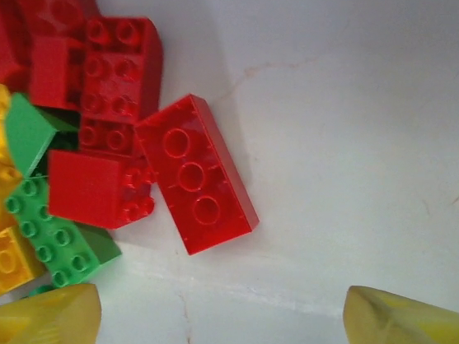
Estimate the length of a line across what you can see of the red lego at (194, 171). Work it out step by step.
True size ≈ 6.2 cm
Edge pixels: (166, 108), (225, 240)
Apparent size = sqrt((225 - 166)^2 + (240 - 108)^2) = 145 px
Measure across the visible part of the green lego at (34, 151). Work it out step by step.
True size ≈ 3.4 cm
Edge pixels: (27, 177), (48, 109)
Apparent size = sqrt((48 - 27)^2 + (177 - 109)^2) = 71 px
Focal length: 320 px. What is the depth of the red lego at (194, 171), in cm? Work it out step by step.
Depth = focal length * true size / apparent size = 320 * 6.2 / 145 = 13.7 cm
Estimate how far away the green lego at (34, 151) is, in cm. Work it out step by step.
Depth = focal length * true size / apparent size = 320 * 3.4 / 71 = 15.3 cm
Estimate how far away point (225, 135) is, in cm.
15.6
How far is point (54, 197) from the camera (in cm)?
15.3
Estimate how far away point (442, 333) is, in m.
0.07
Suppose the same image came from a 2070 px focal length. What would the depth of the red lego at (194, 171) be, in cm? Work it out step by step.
Depth = focal length * true size / apparent size = 2070 * 6.2 / 145 = 88.5 cm
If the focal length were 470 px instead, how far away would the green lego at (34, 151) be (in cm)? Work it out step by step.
Depth = focal length * true size / apparent size = 470 * 3.4 / 71 = 22.5 cm
